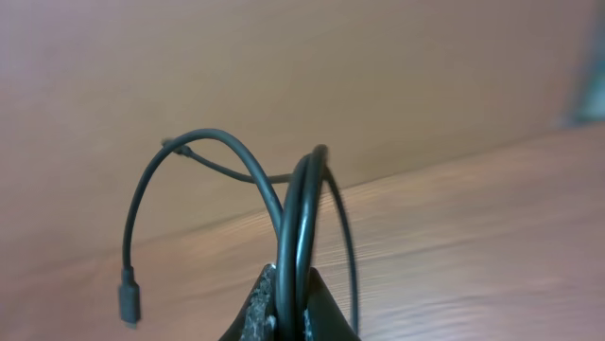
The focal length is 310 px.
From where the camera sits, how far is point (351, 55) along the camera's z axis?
45.0cm

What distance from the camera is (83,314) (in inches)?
25.34

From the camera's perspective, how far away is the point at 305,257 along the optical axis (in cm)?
7.4

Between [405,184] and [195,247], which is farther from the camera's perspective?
[195,247]

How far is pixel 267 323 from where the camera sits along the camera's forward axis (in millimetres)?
60

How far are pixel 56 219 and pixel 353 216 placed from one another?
65.1 cm

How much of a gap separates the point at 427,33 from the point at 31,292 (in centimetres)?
102.6

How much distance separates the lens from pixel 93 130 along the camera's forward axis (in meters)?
0.523

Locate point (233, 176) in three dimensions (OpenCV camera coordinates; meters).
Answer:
(-0.130, 0.015, 0.605)

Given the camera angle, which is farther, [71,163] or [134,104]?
[71,163]

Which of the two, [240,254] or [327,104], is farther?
[240,254]

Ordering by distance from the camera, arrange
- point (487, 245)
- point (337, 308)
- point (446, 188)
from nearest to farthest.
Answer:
point (337, 308), point (487, 245), point (446, 188)

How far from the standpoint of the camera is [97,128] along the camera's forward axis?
0.521m

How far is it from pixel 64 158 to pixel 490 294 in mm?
738

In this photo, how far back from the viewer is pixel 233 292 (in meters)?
0.559

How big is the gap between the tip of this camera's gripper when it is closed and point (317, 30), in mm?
400

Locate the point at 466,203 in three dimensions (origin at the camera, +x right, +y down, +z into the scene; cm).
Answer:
(28.7, 5.9, 52.5)

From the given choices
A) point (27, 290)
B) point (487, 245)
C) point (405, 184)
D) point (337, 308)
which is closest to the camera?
point (337, 308)

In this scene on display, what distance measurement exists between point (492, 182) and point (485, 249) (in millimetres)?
135

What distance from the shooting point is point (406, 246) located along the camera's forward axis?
0.509 meters

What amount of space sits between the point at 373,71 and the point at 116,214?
1.993ft

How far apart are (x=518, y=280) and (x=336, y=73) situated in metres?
0.391

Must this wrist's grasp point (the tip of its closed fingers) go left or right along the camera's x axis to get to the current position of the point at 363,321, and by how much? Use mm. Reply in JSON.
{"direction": "right", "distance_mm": 94}

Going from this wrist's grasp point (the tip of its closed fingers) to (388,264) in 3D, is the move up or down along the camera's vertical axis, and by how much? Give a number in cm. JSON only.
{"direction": "down", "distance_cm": 12.0}

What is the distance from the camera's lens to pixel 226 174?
60.3 cm

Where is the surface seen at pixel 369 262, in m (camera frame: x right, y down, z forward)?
(0.115, 0.156, 0.510)

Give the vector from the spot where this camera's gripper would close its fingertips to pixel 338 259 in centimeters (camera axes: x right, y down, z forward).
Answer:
(6.8, 12.2, 44.0)
